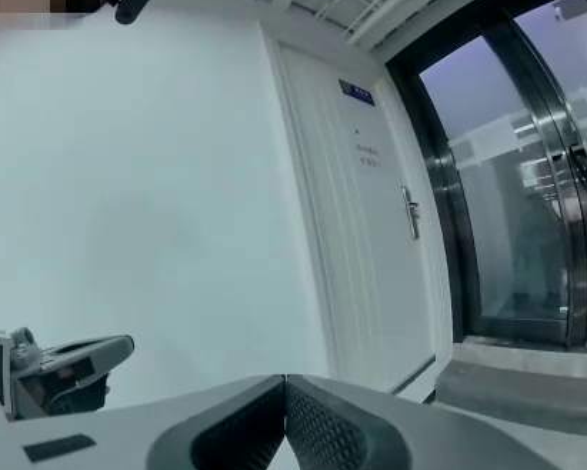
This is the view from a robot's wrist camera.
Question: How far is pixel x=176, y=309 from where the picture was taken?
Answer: 522 mm

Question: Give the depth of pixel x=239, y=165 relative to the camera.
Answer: 718 mm

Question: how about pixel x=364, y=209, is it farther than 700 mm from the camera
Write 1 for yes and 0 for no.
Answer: 1

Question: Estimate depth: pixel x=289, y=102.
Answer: 905 mm

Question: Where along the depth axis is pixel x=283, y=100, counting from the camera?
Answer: 865 mm

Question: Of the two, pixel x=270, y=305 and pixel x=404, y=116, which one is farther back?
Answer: Pixel x=404, y=116

